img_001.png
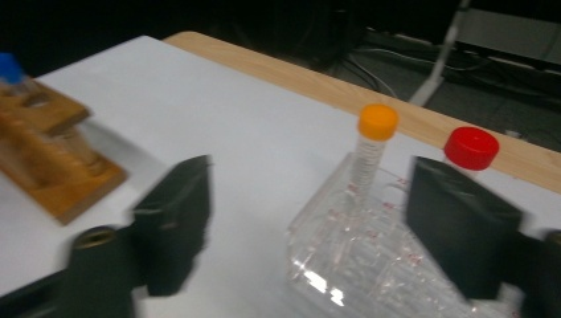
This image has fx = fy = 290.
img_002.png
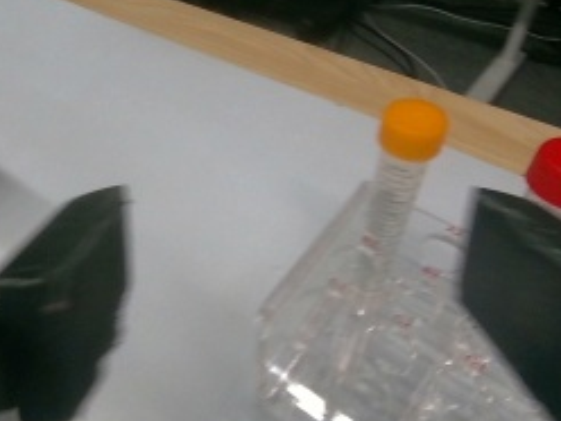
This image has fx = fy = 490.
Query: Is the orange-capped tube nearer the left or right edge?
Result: right
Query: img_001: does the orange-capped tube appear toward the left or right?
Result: right
